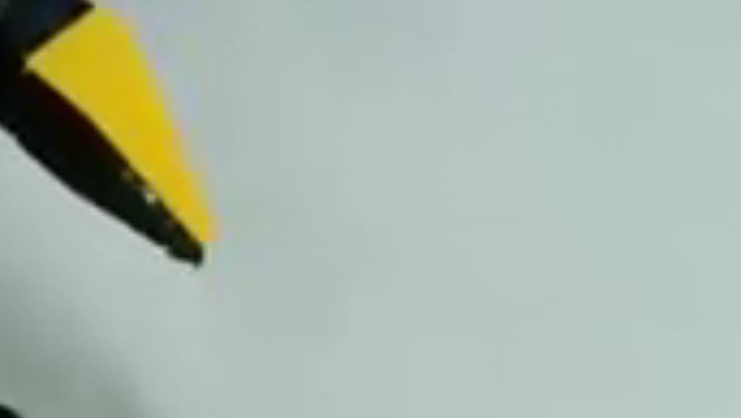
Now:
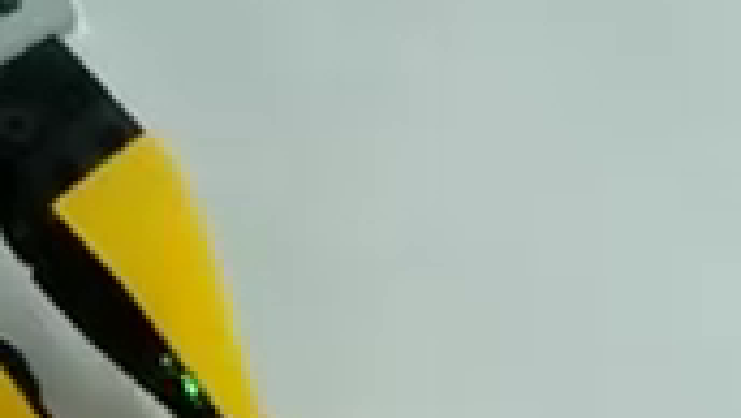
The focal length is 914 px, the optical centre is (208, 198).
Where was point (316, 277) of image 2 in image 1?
[292, 341]
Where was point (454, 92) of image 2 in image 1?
[422, 162]
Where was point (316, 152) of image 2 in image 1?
[292, 224]
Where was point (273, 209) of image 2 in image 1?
[252, 278]
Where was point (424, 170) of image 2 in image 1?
[392, 237]
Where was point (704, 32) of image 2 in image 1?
[661, 92]
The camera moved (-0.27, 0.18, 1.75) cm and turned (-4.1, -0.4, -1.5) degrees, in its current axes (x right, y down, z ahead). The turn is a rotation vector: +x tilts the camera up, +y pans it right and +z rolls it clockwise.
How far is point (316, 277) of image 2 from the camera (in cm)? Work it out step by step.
Match in image 1: (292, 341)
Lens distortion: small
Without the rotation = (292, 341) rotated by (4.1, 0.4, 1.5) degrees = (295, 277)
Shift in x = 295 - 316 = -21 px
Pixels from centre = 295 - 208 = 87 px
Depth = (focal length * move right - pixels from centre * move ahead) / shift = (914 * (-0.27) - 87 * 1.75) / (-21) = (-246.78 - 152.25) / (-21) = -399.03 / (-21) = 19.0 cm
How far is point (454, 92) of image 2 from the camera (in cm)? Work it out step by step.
Match in image 1: (422, 162)
Lens distortion: too large to triangulate
Depth: about 25.2 cm
